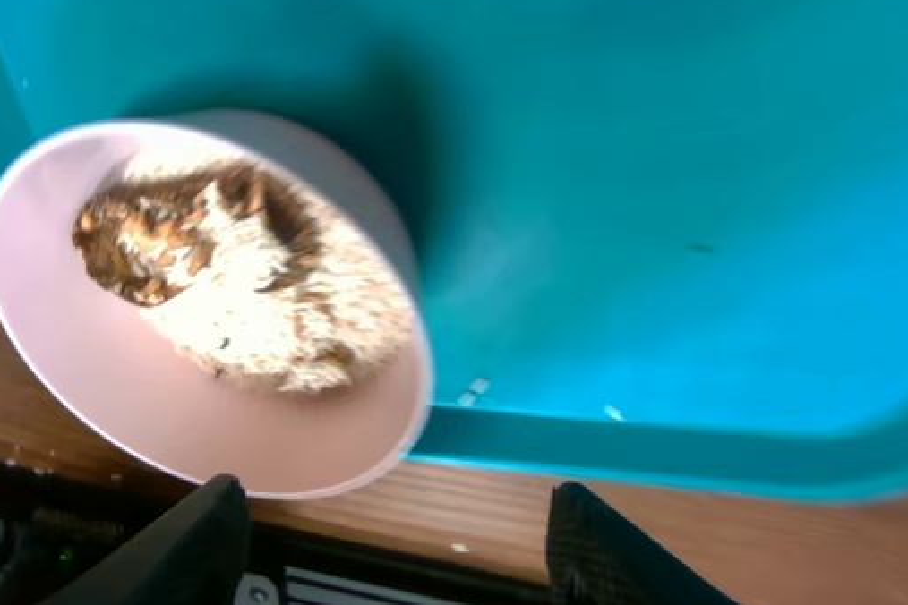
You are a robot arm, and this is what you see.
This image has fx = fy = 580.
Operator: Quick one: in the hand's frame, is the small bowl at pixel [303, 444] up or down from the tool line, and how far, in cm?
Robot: It's 5.2 centimeters down.
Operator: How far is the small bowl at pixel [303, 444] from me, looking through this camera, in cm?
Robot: 18.8 centimeters from the camera.
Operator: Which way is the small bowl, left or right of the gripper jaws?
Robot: Left, as far as I can tell.
